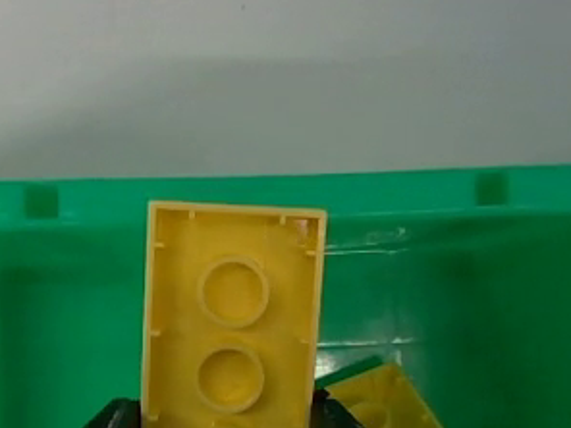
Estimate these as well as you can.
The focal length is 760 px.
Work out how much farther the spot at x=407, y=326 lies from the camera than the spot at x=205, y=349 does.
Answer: Around 9 centimetres deeper.
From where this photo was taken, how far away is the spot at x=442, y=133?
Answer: Its depth is about 24 centimetres.
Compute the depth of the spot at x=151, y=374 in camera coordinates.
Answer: The camera is 14 centimetres from the spot at x=151, y=374.
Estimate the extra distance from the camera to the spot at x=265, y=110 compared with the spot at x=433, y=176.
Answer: My estimate is 8 centimetres.
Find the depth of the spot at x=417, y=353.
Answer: I'd say 22 centimetres.
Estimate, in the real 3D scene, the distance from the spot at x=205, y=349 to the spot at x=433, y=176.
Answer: 6 centimetres
